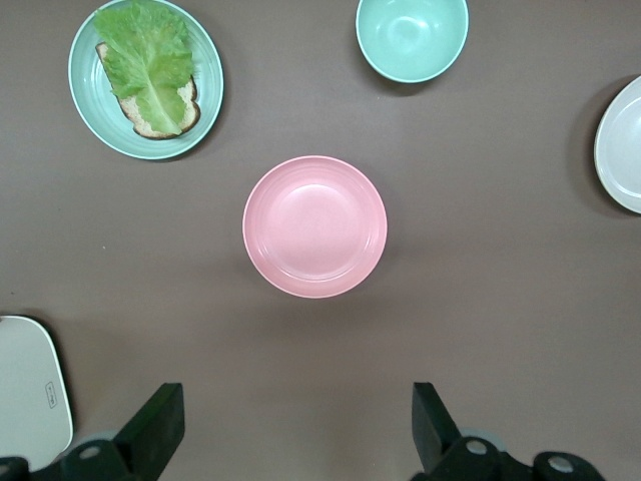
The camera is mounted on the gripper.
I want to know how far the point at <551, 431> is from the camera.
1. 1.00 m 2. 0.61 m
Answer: 2
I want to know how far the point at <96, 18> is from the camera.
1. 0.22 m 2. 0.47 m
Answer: 2
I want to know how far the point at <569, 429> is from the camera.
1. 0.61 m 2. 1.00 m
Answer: 1
